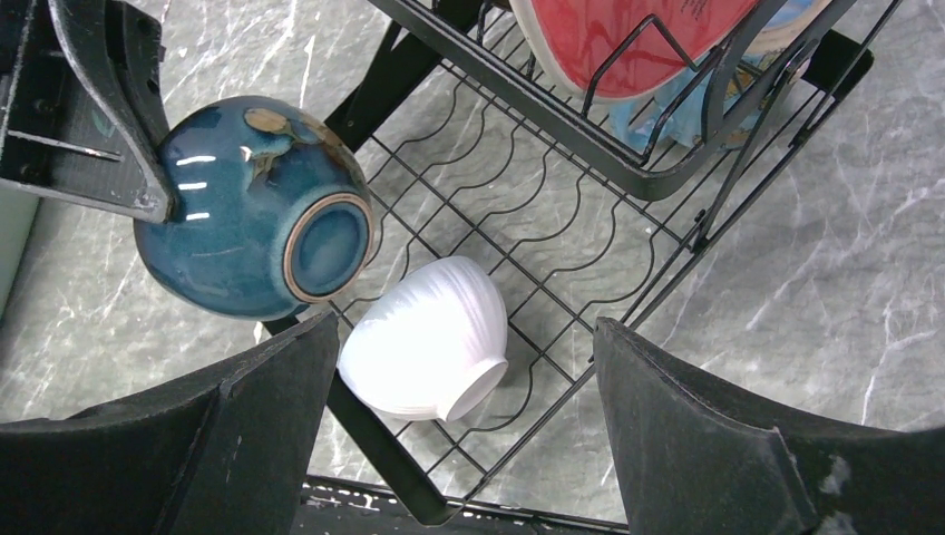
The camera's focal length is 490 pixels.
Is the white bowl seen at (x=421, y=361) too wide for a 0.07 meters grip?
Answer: Yes
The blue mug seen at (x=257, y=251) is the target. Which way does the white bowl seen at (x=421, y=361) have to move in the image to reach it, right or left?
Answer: Left
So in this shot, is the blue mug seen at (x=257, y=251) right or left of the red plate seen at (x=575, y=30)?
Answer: Left
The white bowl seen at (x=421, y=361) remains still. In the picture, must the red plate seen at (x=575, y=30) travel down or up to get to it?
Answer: Down
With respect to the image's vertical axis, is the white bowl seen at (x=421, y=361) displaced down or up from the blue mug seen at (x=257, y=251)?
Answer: Down
